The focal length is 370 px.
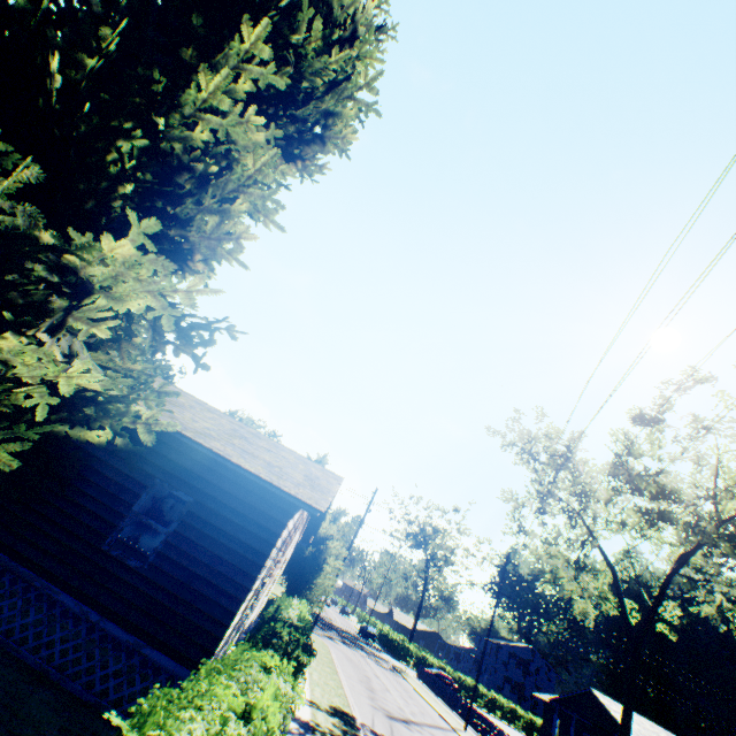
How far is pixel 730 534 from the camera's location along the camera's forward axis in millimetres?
20016

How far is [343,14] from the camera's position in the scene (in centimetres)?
1078

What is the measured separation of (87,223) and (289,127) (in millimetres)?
6959

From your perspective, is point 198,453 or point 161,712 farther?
point 198,453

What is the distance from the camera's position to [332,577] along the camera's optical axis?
2309cm

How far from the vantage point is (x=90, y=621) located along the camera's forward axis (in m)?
7.04

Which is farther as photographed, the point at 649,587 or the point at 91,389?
the point at 649,587

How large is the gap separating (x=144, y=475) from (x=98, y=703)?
3.96 metres

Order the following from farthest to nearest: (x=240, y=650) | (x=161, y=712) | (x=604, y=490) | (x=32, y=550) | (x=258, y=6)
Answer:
(x=604, y=490) → (x=258, y=6) → (x=32, y=550) → (x=240, y=650) → (x=161, y=712)

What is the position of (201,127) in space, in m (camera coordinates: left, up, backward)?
(3.17, 4.60, -7.02)

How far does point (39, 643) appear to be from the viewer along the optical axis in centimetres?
679

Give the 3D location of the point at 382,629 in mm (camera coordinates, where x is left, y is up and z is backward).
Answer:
(-2412, -43900, -61750)

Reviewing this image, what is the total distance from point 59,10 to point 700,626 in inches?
3426

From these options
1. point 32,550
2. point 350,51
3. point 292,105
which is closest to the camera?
point 32,550

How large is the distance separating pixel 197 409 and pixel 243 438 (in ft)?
6.70

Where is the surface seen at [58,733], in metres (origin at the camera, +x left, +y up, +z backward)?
(4.65, -5.48, -5.52)

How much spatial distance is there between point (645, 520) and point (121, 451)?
24.3m

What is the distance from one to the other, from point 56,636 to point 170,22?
1331 centimetres

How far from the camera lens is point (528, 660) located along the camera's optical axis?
62531 millimetres

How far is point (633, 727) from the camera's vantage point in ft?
93.8

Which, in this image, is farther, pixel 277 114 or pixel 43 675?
pixel 277 114

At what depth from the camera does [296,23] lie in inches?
404

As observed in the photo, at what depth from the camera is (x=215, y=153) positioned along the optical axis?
21.4ft
